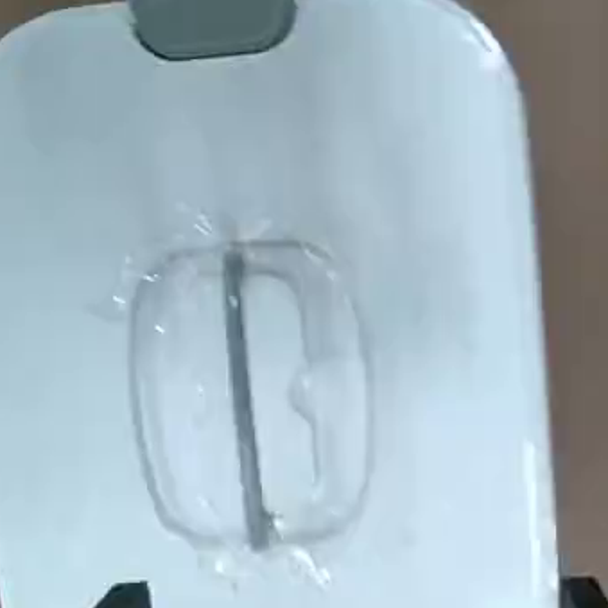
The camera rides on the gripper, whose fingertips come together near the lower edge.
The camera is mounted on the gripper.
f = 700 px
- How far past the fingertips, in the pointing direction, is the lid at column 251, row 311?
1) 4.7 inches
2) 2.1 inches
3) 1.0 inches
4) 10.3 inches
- 1
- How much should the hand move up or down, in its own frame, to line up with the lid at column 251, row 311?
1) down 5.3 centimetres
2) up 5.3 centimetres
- 2
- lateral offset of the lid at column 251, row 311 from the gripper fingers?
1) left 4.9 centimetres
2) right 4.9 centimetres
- 1
